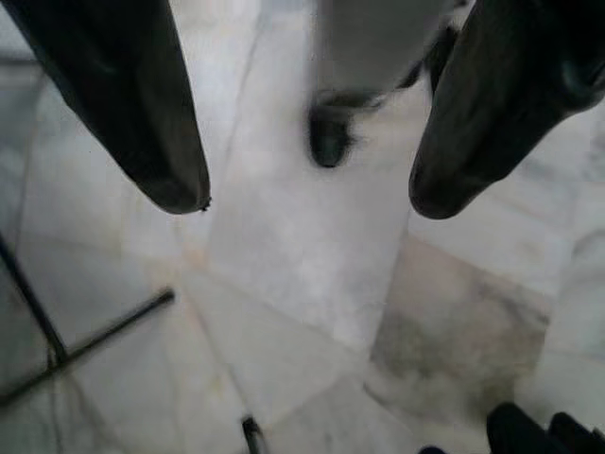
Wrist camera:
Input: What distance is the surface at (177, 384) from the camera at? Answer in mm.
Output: Roughly 655 mm from the viewpoint.
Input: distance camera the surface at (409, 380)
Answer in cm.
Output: 65.3 cm from the camera.
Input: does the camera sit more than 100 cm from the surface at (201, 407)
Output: No.
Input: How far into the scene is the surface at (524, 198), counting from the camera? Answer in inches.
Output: Close to 25.0 in.
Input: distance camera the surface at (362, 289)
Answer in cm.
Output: 63.9 cm.
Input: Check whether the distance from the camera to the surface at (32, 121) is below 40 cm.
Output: No.
